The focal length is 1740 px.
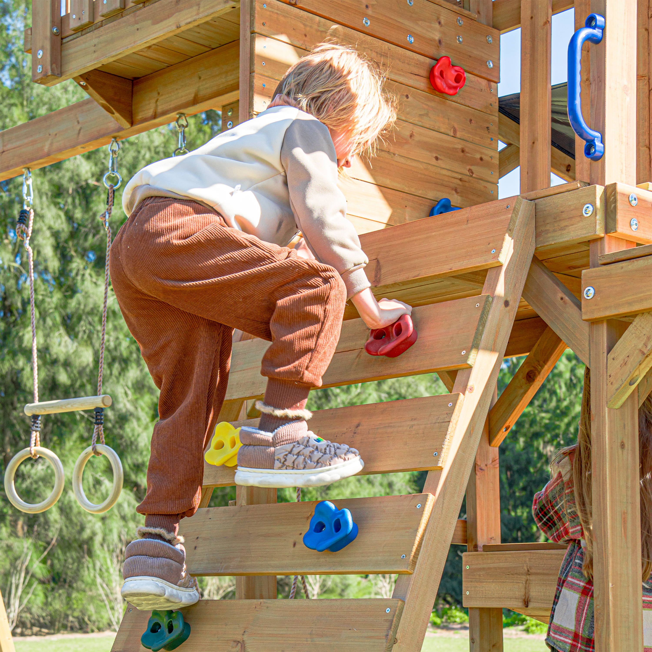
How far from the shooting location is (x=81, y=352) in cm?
2533

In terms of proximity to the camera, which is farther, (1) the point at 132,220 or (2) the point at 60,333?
(2) the point at 60,333

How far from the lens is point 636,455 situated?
16.9ft

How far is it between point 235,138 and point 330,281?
20.7 inches

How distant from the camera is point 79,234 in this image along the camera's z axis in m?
27.4

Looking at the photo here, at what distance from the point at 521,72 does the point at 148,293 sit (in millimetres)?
2238

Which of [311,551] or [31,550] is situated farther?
[31,550]

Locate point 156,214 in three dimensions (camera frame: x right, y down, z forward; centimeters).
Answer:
(-45, -30, 466)

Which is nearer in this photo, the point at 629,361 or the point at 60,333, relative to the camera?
the point at 629,361

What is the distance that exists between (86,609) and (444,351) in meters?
21.3

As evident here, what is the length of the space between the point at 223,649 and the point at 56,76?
4.20 metres

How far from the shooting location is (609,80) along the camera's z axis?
17.5 ft

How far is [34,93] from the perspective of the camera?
89.7ft

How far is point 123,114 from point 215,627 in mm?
4540

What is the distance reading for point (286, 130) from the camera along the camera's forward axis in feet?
16.1

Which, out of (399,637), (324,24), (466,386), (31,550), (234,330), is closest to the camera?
(399,637)

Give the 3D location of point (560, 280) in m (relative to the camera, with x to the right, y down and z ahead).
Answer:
(0.86, -0.17, 6.39)

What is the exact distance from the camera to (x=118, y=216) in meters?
27.4

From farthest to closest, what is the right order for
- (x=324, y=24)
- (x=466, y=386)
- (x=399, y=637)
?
(x=324, y=24) > (x=466, y=386) > (x=399, y=637)

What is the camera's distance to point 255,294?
471 centimetres

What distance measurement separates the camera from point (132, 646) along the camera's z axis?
5227 millimetres

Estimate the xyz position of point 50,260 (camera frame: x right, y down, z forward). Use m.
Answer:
(-4.15, -0.99, 26.14)

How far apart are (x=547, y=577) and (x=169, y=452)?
3.63 metres
